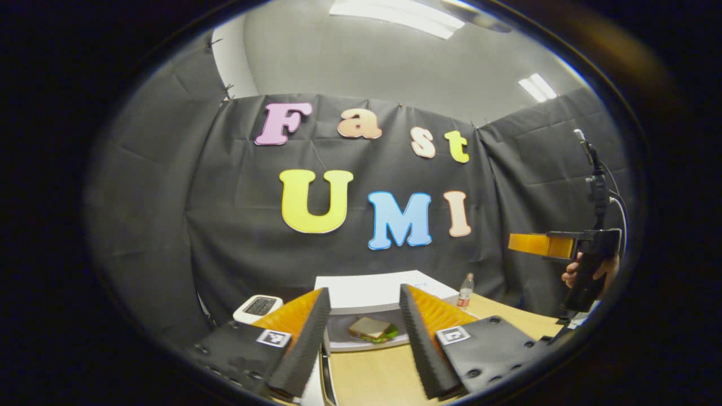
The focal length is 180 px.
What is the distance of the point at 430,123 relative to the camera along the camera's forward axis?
1.12 meters

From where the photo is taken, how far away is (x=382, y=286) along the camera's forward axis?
21.55 inches

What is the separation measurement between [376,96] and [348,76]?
525mm

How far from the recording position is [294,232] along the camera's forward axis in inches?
29.97

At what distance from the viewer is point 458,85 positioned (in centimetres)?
158.8

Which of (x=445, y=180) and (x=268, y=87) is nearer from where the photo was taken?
(x=445, y=180)

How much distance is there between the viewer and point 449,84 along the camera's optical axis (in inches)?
63.83

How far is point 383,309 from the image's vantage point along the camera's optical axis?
41.6 cm

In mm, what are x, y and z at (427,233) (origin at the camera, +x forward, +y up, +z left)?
(943, -172, -376)

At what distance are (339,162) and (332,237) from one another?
16.90 inches

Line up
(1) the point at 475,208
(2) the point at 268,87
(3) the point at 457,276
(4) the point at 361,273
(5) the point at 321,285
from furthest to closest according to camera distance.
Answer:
(2) the point at 268,87
(1) the point at 475,208
(3) the point at 457,276
(4) the point at 361,273
(5) the point at 321,285

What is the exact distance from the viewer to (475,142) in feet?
3.85

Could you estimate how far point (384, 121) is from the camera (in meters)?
1.02

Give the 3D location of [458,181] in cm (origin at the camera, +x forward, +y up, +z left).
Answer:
(106.9, 18.7, -65.9)

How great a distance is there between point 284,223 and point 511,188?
1435 millimetres

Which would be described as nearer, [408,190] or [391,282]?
[391,282]

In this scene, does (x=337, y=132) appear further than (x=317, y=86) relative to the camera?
No

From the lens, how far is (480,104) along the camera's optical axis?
1793mm

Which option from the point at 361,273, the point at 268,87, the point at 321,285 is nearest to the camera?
the point at 321,285

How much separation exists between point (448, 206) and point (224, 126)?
1469mm

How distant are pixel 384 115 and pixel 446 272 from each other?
1181mm

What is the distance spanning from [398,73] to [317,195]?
207.8 centimetres

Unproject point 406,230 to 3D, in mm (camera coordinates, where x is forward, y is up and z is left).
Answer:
(917, -146, -245)
